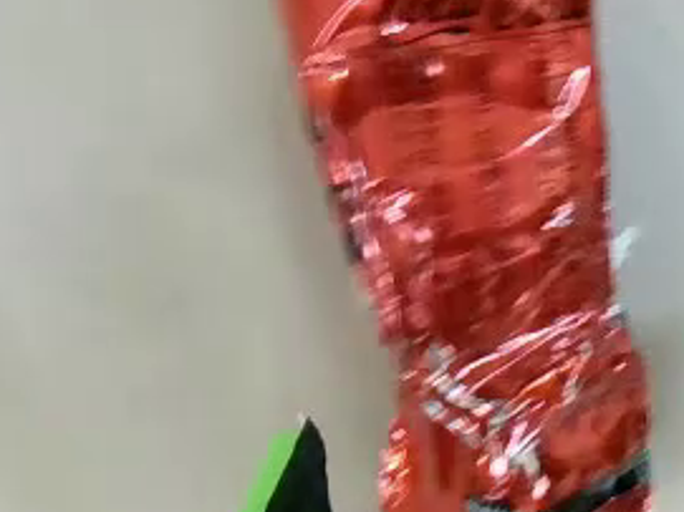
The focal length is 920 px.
measured depth of the spot at pixel (490,54) - 12.5 centimetres
farther from camera (the spot at pixel (46,127) vs the spot at pixel (432,213)) - the spot at pixel (46,127)
measured distance the spot at pixel (432,213) to the spot at pixel (122,147) - 7.4 centimetres
the spot at pixel (23,74) to the spot at pixel (46,127) straight line - 1.2 centimetres
dist the spot at pixel (208,319) to the spot at pixel (490,54) - 8.8 centimetres
depth to the spot at pixel (208,319) - 18.6 centimetres
